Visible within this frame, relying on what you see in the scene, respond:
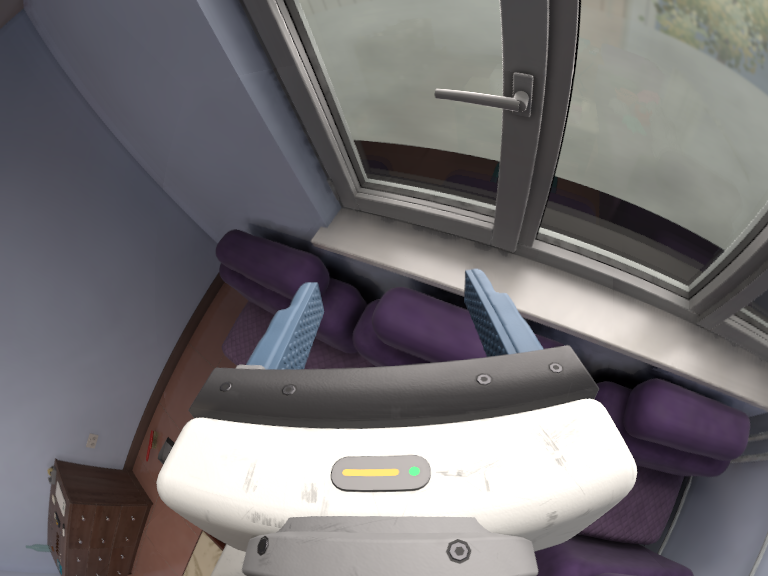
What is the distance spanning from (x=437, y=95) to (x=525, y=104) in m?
0.125

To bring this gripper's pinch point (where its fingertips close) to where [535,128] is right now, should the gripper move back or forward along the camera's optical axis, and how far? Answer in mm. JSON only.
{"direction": "forward", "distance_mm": 194}

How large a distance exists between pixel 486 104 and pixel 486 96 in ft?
0.038

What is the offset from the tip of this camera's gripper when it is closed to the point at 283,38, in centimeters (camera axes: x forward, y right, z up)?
(21.5, -19.1, 46.4)

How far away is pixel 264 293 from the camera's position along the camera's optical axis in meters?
1.079

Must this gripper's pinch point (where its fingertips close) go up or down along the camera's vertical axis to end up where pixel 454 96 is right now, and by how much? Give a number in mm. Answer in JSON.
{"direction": "up", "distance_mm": 267}

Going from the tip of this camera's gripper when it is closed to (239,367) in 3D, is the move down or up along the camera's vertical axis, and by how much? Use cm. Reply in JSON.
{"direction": "down", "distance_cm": 2.7}

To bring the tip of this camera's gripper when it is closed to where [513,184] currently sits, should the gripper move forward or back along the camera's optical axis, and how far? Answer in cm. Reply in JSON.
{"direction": "forward", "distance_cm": 31.6}

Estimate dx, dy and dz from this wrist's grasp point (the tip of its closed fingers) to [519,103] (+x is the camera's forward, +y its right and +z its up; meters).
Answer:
(0.136, 0.172, 0.243)

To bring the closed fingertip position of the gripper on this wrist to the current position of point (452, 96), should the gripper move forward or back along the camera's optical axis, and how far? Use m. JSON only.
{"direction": "forward", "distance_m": 0.174}

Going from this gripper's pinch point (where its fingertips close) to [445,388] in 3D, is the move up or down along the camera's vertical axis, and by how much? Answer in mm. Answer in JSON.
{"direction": "down", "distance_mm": 22}

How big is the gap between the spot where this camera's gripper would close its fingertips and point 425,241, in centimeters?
62.8

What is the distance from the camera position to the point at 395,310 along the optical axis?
29.57 inches

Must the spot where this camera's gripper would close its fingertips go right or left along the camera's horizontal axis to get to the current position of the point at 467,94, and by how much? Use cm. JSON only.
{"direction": "right", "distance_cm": 10.9}

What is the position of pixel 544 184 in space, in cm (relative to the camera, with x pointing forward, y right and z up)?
(46.2, 29.8, 19.2)

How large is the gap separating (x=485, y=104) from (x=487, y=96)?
1.2 centimetres

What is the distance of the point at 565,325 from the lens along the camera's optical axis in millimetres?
578

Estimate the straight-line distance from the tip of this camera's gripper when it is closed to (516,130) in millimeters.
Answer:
387

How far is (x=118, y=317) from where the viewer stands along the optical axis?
1389 mm

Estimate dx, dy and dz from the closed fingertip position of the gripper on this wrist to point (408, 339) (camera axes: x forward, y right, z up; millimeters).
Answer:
(560, 57, -127)
